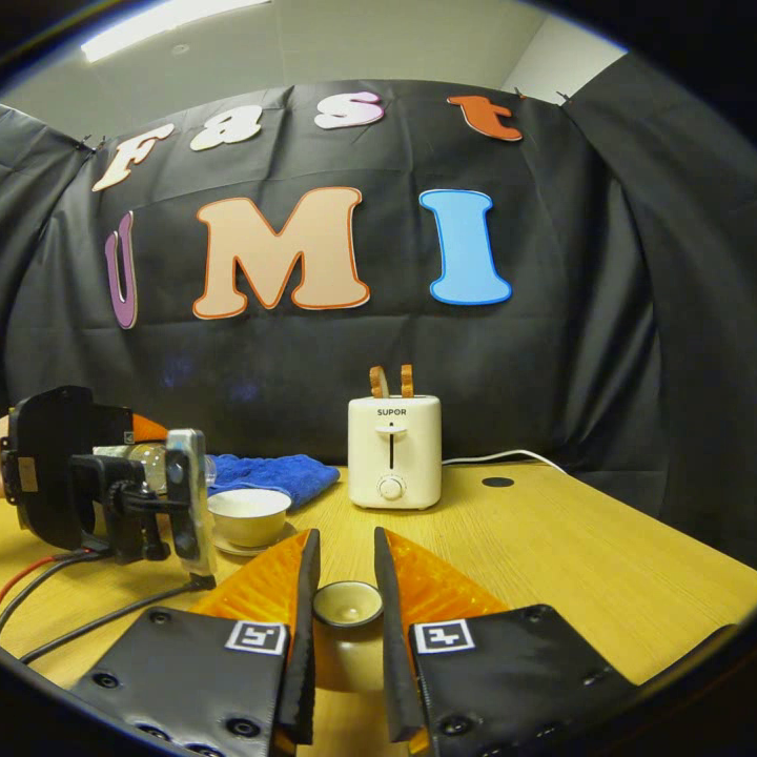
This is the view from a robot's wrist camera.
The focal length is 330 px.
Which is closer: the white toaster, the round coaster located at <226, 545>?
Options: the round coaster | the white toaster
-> the round coaster
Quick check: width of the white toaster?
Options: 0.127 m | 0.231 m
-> 0.127 m
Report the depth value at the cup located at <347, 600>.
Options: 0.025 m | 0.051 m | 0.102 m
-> 0.102 m
